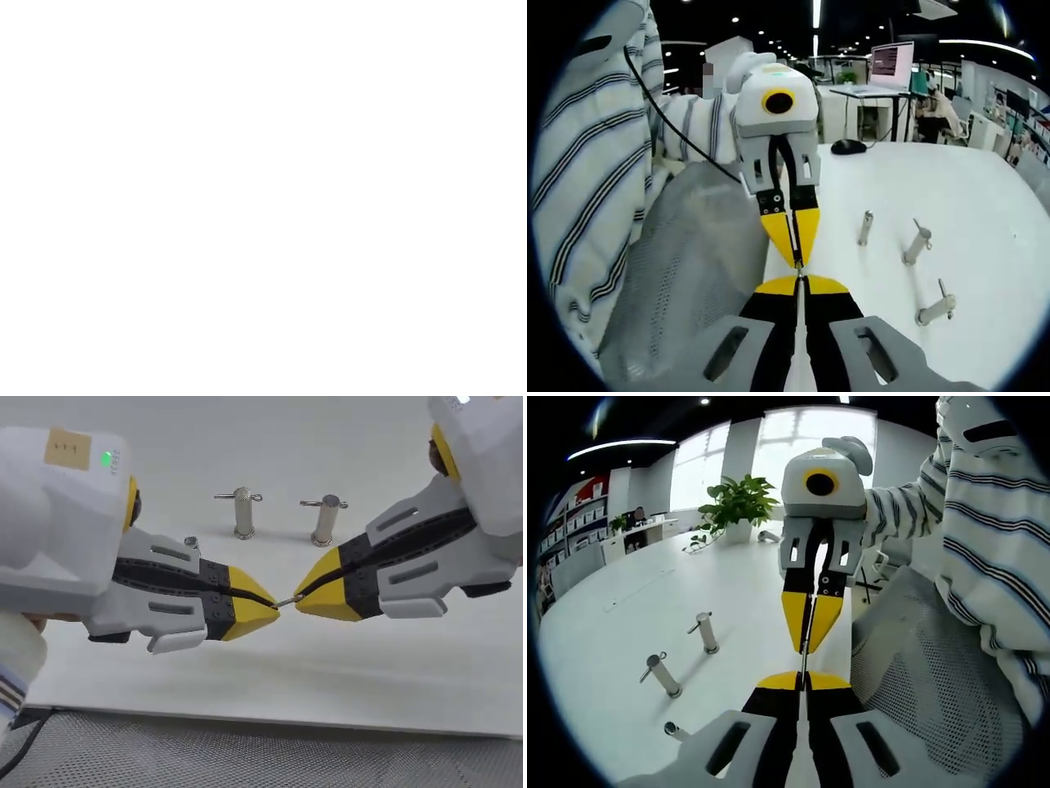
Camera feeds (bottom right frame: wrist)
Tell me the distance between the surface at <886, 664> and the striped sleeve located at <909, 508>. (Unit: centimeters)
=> 26.2 cm.
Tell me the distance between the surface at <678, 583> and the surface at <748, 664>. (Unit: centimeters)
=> 34.3 cm.
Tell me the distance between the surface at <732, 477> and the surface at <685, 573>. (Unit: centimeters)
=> 263.1 cm.
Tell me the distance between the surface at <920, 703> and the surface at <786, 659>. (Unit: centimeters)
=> 19.8 cm.
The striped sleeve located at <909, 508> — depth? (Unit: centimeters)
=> 23.2 cm.
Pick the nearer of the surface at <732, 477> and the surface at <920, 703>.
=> The surface at <920, 703>.
